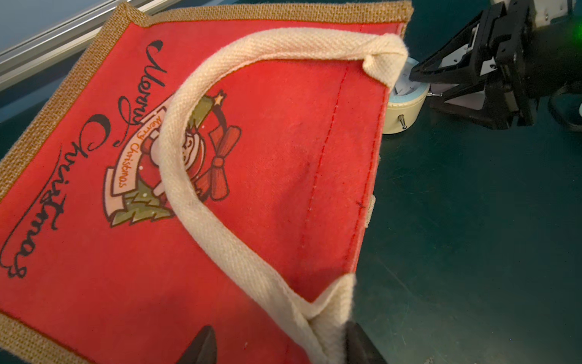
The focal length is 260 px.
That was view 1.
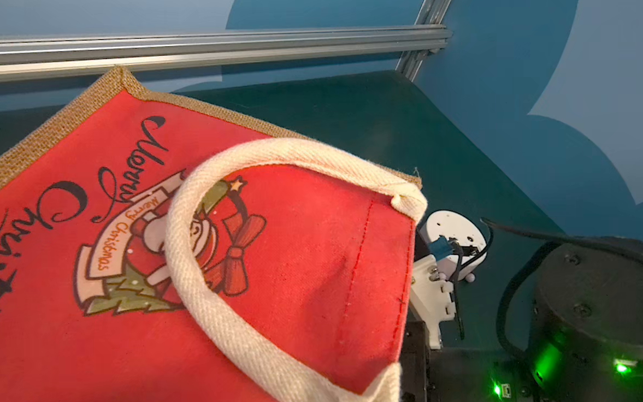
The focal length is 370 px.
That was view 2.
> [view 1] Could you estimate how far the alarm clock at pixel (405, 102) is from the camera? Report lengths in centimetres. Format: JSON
{"answer_cm": 29.7}
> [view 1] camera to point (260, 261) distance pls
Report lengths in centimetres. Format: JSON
{"answer_cm": 11.6}
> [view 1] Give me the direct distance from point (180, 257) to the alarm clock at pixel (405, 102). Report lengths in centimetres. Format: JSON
{"answer_cm": 27.8}
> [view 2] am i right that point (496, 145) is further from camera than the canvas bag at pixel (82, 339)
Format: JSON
{"answer": true}
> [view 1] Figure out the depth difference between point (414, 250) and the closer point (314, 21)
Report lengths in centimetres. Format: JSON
{"answer_cm": 11.6}
